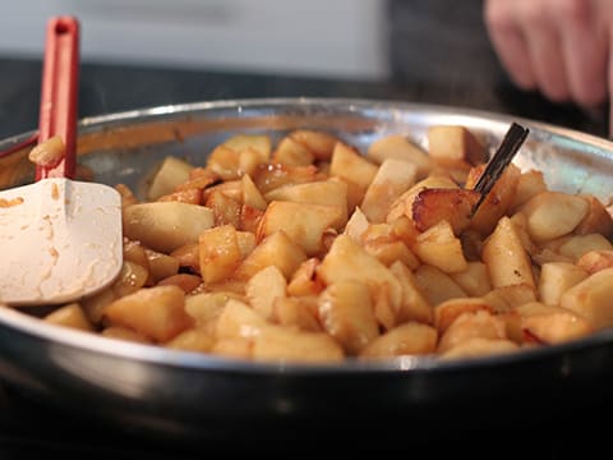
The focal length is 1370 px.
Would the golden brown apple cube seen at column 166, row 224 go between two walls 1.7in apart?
yep
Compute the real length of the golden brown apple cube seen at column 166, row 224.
1.6in
